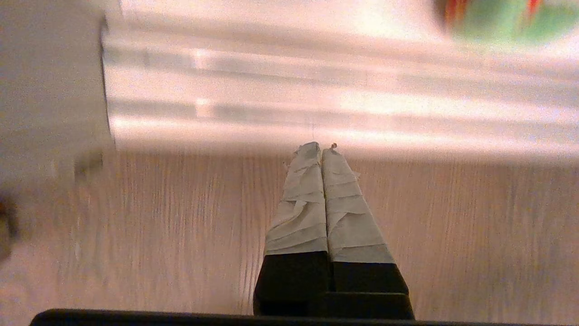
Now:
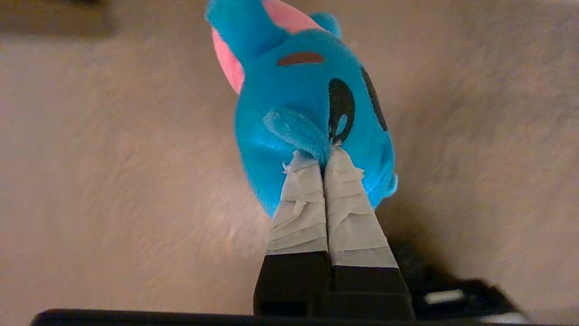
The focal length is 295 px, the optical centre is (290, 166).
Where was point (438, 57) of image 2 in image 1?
[478, 229]
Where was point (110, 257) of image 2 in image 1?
out of view
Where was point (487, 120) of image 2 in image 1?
[541, 293]
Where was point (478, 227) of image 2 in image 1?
out of view
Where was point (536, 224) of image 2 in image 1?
out of view
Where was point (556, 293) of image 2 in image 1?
out of view
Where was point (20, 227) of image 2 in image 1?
out of view
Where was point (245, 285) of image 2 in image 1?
out of view
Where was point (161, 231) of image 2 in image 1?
out of view
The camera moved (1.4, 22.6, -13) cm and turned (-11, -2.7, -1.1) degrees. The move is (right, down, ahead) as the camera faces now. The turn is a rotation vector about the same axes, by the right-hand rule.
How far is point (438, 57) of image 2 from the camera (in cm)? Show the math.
Match in image 1: (478, 229)
Lens distortion: small
With the camera's turn undone = (478, 229) rotated by (11, 2.7, 1.1) degrees = (493, 176)
Shift in y = 176 − 57 = 119 px
Pixels from centre = 176 − 166 = 10 px
Depth = (focal length × move down − pixels from centre × move ahead) ÷ shift = (295 × 22.6 − 10 × (-13)) ÷ 119 = (6667 − (-130)) ÷ 119 = 6797 ÷ 119 = 57.1 cm
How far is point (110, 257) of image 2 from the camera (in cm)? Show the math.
Match in image 1: out of view, so can't triangulate
Estimated depth ≈ 61.5 cm
